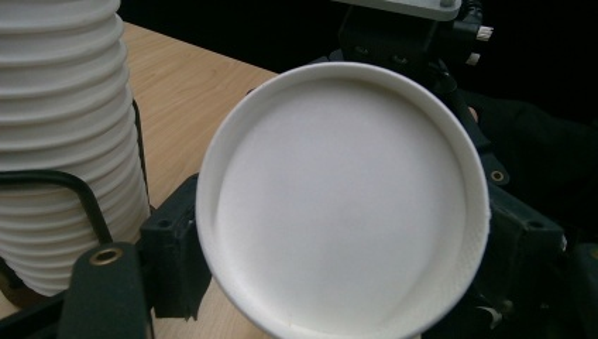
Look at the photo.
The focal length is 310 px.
Estimate the distance from the camera to the surface at column 394, row 218.
(A) 15 centimeters
(B) 32 centimeters
(C) 7 centimeters
(D) 4 centimeters
=> (C) 7 centimeters
what is distance of the surface at column 51, row 122 to the camera
(A) 6 centimeters
(B) 13 centimeters
=> (B) 13 centimeters
Estimate the camera's range to the surface at column 174, row 267.
(A) 2 centimeters
(B) 7 centimeters
(C) 5 centimeters
(D) 3 centimeters
=> (B) 7 centimeters
What's the distance from my viewpoint to the surface at column 470, row 160?
(A) 22 centimeters
(B) 7 centimeters
(C) 12 centimeters
=> (B) 7 centimeters
At what distance from the camera does the surface at column 329, row 187 appear?
(A) 8 centimeters
(B) 13 centimeters
=> (A) 8 centimeters
What is the depth value of the surface at column 62, row 28?
(A) 5 centimeters
(B) 11 centimeters
=> (B) 11 centimeters
